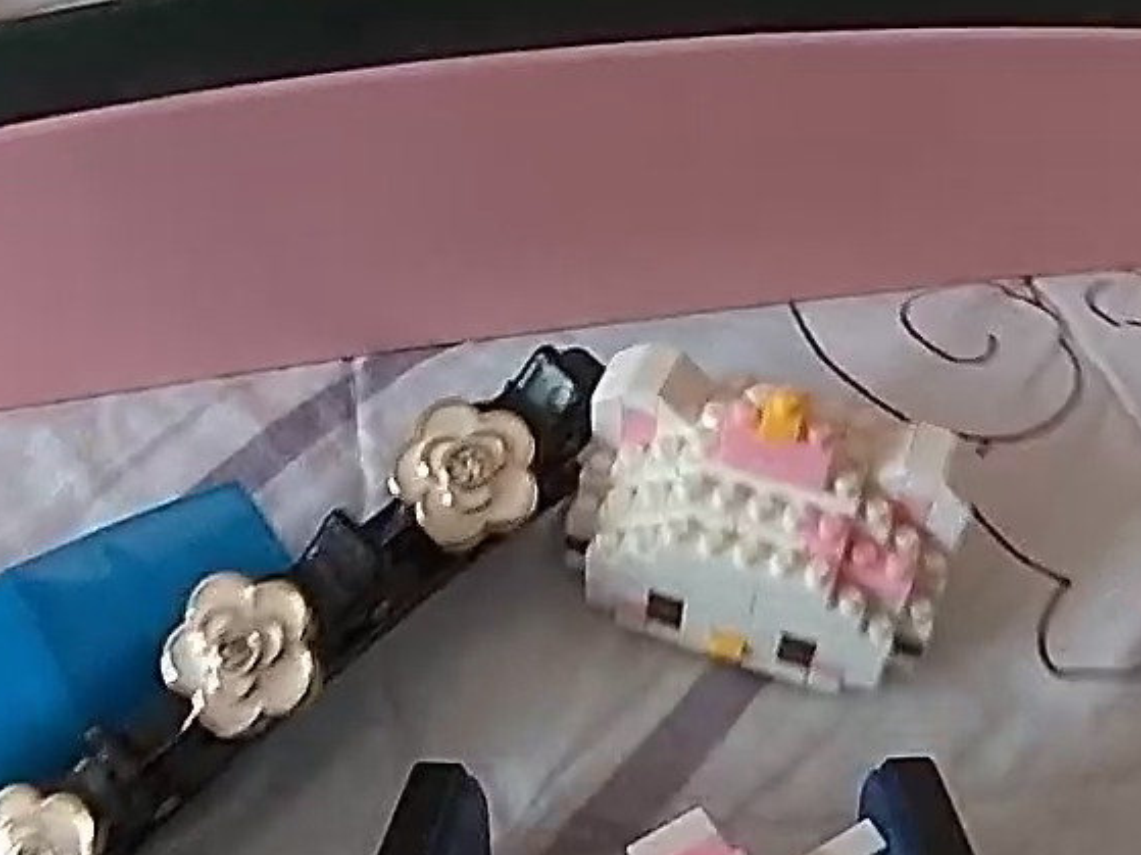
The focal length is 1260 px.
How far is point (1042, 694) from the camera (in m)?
0.143
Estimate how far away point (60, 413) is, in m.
0.164
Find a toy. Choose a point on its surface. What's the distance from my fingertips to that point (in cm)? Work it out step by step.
Where the fingertips would meet: pixel (657, 801), depth ~ 13.1 cm
Toy: pixel (752, 525), depth ~ 13.1 cm
Ahead = object depth - fingertip depth = 13.1 - 13.1 = 0.0 cm
Right of the fingertips ~ 1.0 cm
Down from the fingertips ~ -2.9 cm
Total distance = sqrt(ahead**2 + right**2 + down**2) = sqrt(0.0**2 + 1.0**2 + (-2.9)**2) = 3.1 cm
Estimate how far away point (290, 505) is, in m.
0.155
